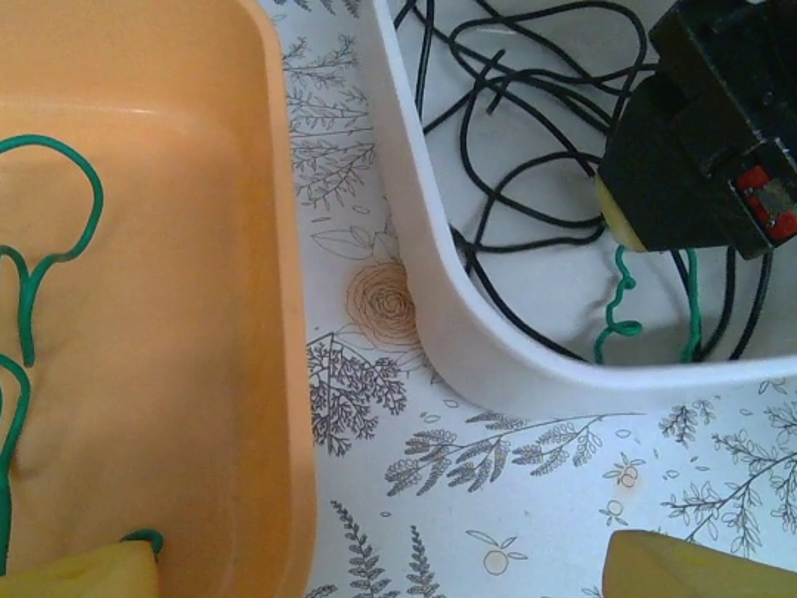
Q1. What lateral offset separates the white tray seen at (483, 355) from the gripper's fingertips? Answer in centimetres. A rough figure will do. Format: JSON Positive means right.
A1. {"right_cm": 3}

Q2. By how much, and which way, is the orange tray seen at (294, 443) off to the side of the gripper? Answer in centimetres. A rough figure will do. Format: JSON Positive means right.
A2. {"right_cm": -2}

Q3. Along the line the hand is pointing, how far ahead of the fingertips does the white tray seen at (483, 355) lie? Answer in centimetres. A rough figure will do. Format: JSON
A3. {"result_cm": 9}

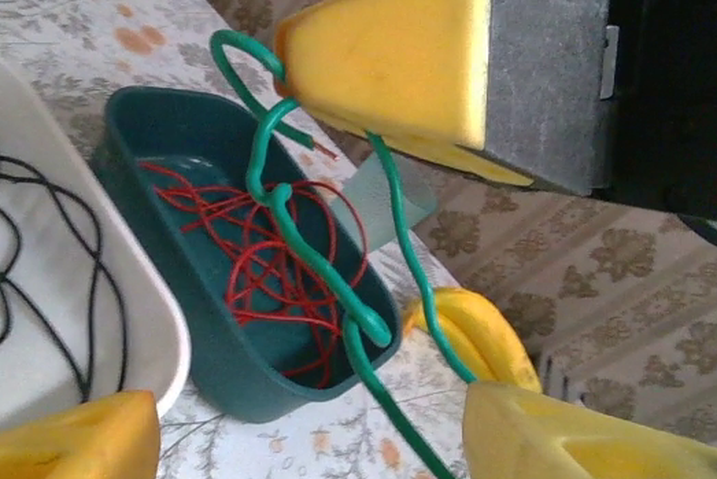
Q4. What lateral offset separates the white tray seen at (152, 314) from the gripper's fingertips? Answer in centimetres. A rough figure will do. Format: JSON Positive means right.
A4. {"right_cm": -8}

Q5. Along the line the hand is pointing, how far ahead of the fingertips does the white tray seen at (152, 314) lie? Answer in centimetres. A rough figure will do. Format: JSON
A5. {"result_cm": 15}

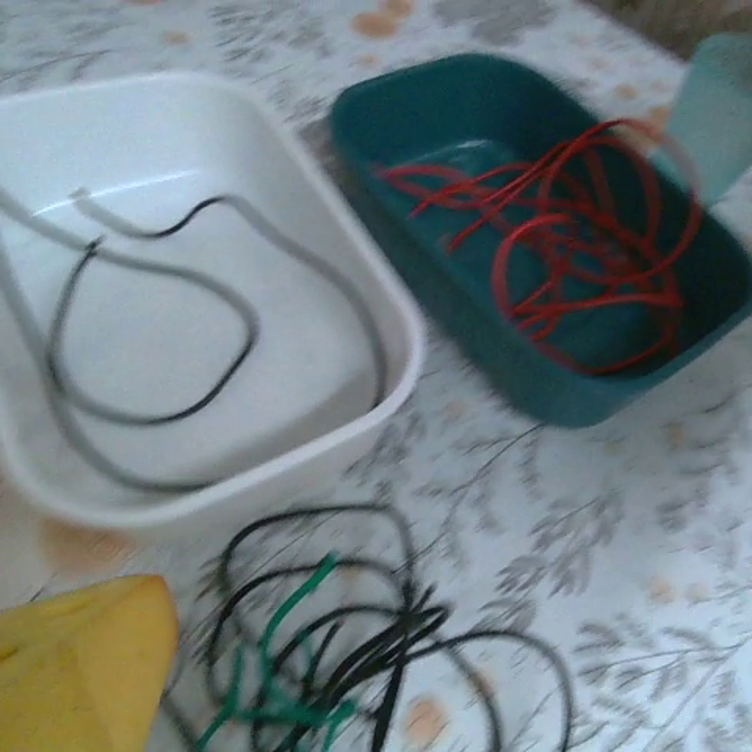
Q6. What lateral offset separates the white tray seen at (400, 337) from the gripper's fingertips? Answer in centimetres. A rough figure will do. Format: JSON Count right as positive.
A6. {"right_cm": -3}

Q7. Along the line the hand is pointing, how far ahead of the fingertips does the white tray seen at (400, 337) lie? Answer in centimetres. A rough figure will do. Format: JSON
A7. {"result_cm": 19}

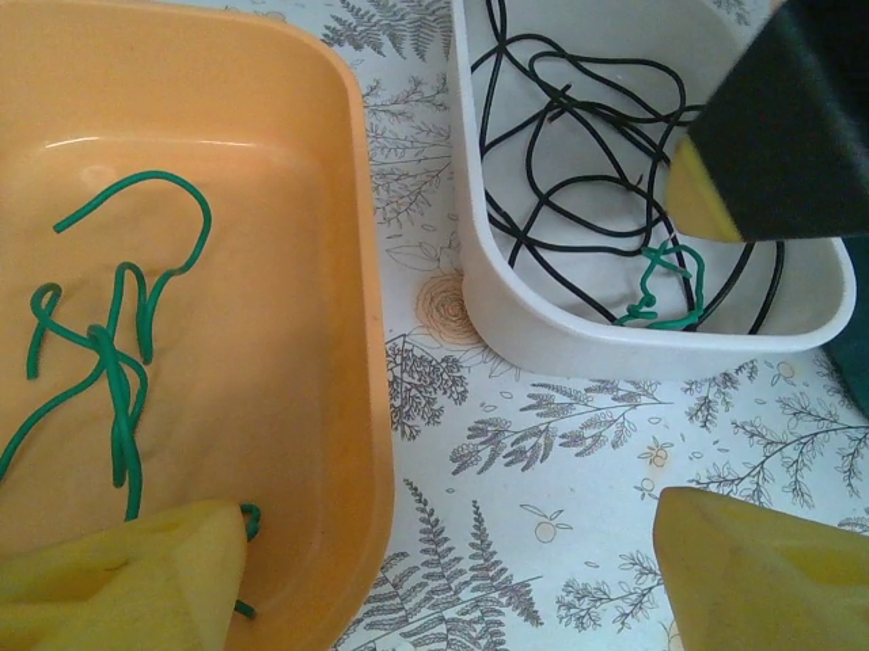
Q8. What lateral offset separates the white tub seen at (543, 346) from the gripper's fingertips? Answer in centimetres. A rough figure will do. Format: JSON Positive means right.
A8. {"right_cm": 4}

Q9. Along the line the hand is pointing, how far ahead of the fingertips does the orange tub seen at (357, 246) lie? Answer in centimetres. A rough figure will do. Format: JSON
A9. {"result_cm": 10}

